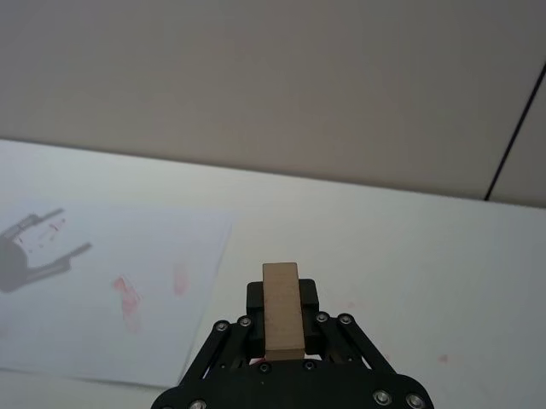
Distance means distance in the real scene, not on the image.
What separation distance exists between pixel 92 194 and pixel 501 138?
0.50 meters

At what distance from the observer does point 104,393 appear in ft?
0.84

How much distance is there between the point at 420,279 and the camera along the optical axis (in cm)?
32.7

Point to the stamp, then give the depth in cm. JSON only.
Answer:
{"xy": [281, 309], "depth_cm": 14.7}

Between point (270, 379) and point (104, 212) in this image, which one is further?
point (104, 212)

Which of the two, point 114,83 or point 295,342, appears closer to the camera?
point 295,342

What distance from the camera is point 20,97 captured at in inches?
18.74

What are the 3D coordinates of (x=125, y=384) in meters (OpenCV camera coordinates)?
(-0.117, 0.142, 0.260)

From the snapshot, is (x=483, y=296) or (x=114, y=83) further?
(x=114, y=83)

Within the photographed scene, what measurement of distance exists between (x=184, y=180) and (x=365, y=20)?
282 mm

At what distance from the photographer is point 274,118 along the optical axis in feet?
1.37

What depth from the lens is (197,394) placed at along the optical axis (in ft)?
0.33

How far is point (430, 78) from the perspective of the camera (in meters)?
0.35

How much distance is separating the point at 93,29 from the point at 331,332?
43.4 cm

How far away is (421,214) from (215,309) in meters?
0.26

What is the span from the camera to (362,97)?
0.38m

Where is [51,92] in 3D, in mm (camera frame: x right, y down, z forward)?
(-310, -156, 460)

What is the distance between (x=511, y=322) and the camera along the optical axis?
0.29 meters
